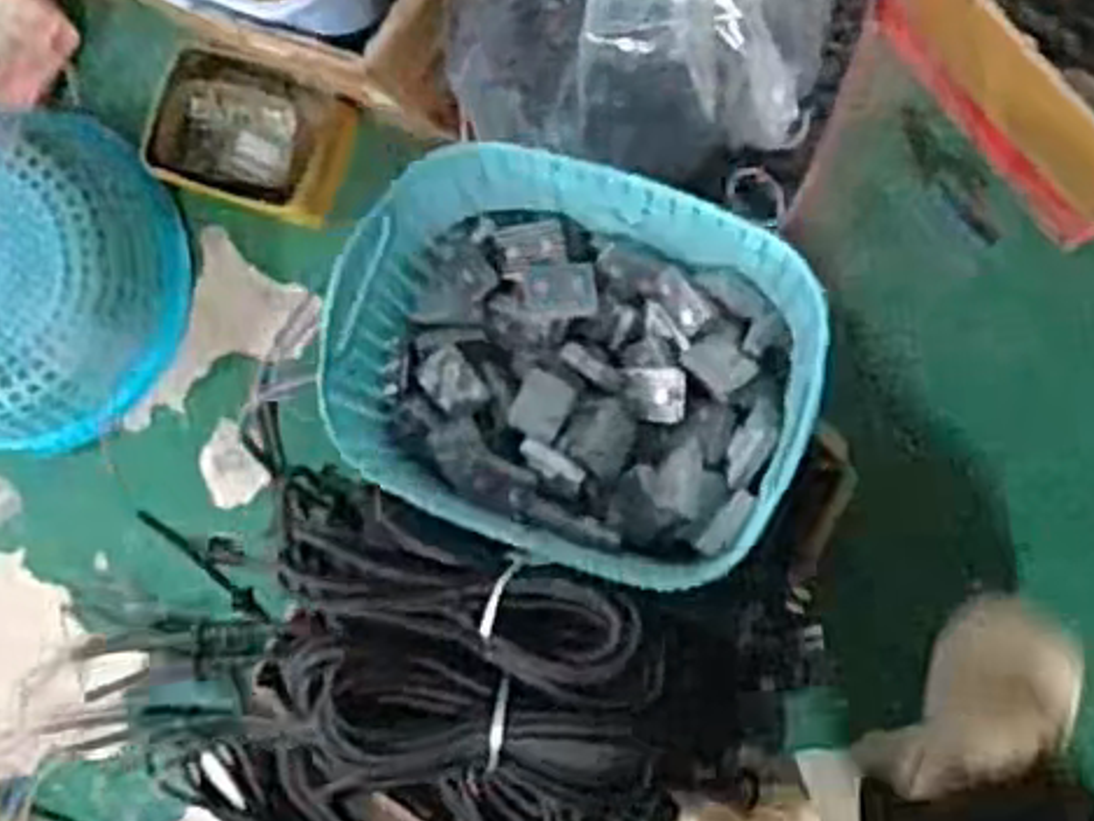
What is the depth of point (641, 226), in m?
0.80
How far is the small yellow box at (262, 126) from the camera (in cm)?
119.9
